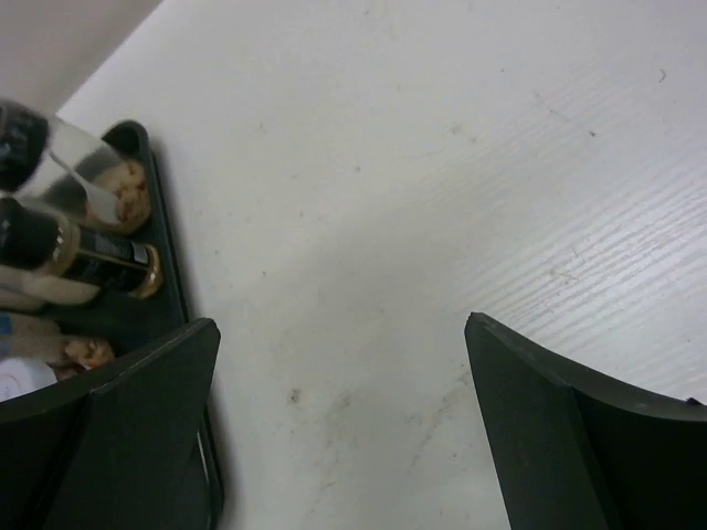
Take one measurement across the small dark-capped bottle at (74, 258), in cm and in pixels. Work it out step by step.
Real size ≈ 3.5 cm
Endpoints: (68, 279), (85, 227)
Apparent size = sqrt((85 - 68)^2 + (279 - 227)^2) = 55 px
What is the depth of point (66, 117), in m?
0.474
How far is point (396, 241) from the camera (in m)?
0.237
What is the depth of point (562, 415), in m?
0.079
